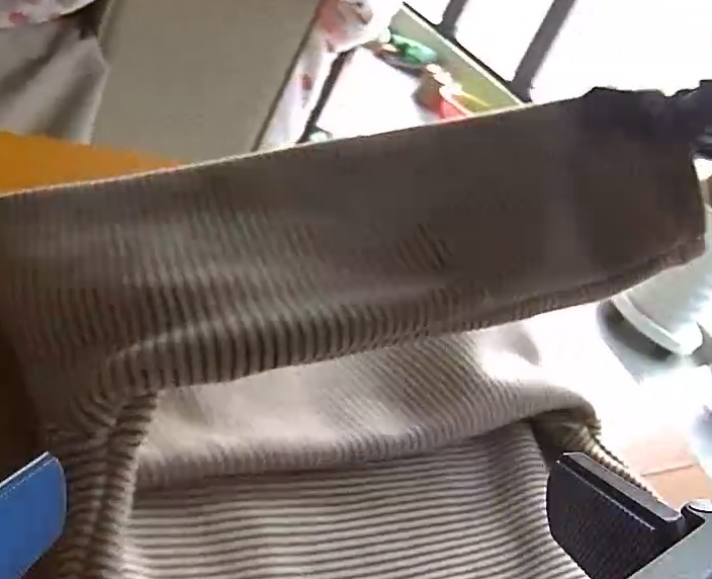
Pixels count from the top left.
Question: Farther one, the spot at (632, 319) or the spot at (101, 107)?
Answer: The spot at (632, 319)

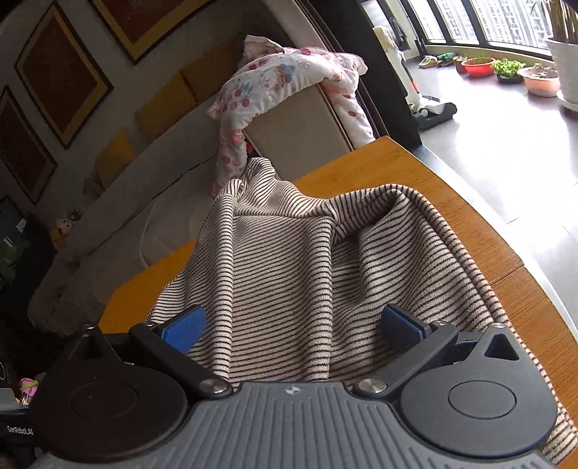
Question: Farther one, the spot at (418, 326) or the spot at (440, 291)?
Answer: The spot at (440, 291)

